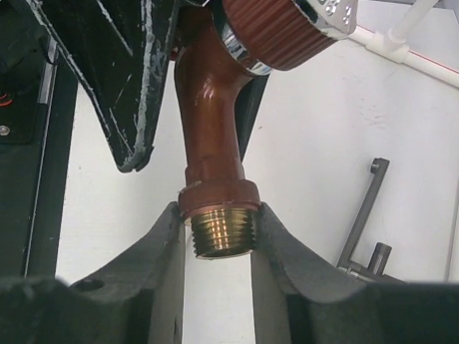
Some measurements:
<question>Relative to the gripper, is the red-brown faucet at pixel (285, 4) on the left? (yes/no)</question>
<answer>no</answer>
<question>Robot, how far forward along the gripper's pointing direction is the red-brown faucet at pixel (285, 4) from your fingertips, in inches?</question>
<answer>0.8</answer>
